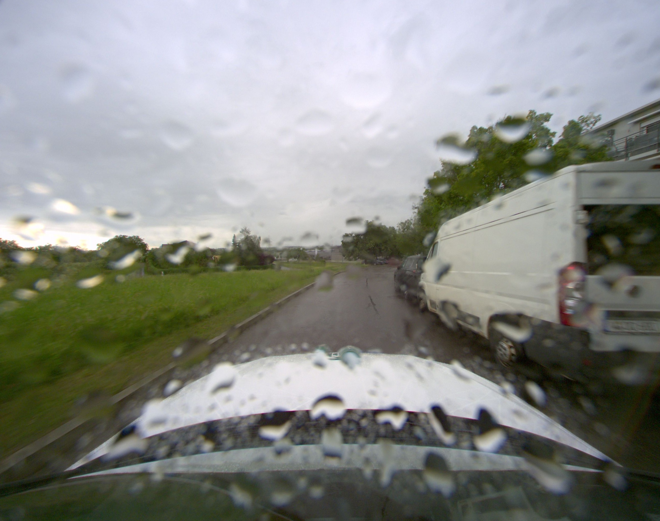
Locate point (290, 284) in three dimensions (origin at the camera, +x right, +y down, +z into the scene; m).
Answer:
(-2.52, 1.44, 13.99)

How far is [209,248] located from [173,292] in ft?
249

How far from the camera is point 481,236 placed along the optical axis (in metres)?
3.85

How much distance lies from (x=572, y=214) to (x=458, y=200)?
18.2ft

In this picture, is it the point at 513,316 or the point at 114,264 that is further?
the point at 114,264

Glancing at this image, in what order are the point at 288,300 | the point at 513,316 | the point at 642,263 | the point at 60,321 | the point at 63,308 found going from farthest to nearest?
1. the point at 288,300
2. the point at 63,308
3. the point at 60,321
4. the point at 513,316
5. the point at 642,263

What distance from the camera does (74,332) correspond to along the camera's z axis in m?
4.16

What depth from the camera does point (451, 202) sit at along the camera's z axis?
26.1 feet

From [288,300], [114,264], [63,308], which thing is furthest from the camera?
[114,264]

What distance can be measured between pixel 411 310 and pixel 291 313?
12.0ft

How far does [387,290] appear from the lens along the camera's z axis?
41.2 ft

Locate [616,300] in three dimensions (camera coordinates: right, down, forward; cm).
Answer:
(271, 40, 238)

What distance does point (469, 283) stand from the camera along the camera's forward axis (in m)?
4.11

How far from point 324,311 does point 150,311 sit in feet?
13.9

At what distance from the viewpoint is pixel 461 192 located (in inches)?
317

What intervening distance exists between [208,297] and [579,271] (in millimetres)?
7880

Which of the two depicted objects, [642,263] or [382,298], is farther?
[382,298]

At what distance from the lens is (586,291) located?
2.40 meters

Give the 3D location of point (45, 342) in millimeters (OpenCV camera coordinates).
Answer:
(-3968, 1129, 3389)

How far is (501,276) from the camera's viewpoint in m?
3.28

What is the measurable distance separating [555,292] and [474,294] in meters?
1.52

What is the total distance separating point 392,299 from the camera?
9.52m

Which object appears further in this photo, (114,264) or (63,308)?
(114,264)
